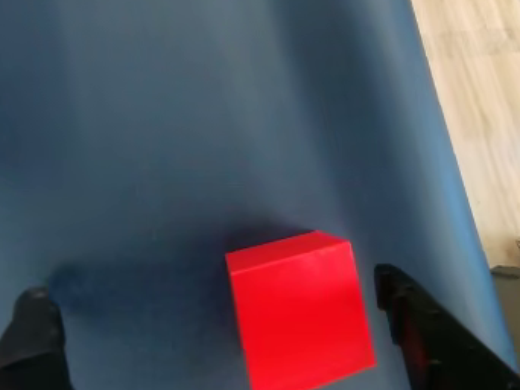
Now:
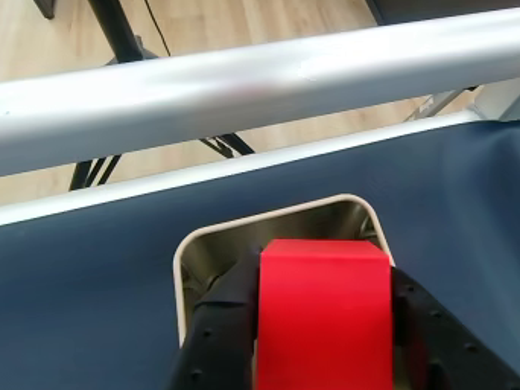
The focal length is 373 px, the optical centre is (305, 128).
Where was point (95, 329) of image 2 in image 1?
out of view
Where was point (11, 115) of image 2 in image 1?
out of view
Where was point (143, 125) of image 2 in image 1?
out of view
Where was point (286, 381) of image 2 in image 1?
moved
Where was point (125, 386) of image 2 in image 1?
out of view
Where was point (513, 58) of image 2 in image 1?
out of view
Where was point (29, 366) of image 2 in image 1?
out of view
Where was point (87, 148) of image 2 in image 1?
out of view
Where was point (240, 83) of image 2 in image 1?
out of view
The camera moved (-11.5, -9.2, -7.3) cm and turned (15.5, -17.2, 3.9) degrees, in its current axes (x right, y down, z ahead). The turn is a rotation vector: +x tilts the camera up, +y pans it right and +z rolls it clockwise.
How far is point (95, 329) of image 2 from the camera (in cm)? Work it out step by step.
Match in image 1: out of view, so can't triangulate
Estimated depth: about 20.7 cm
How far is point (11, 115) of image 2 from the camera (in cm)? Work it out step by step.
Match in image 1: out of view, so can't triangulate
Estimated depth: about 16.5 cm
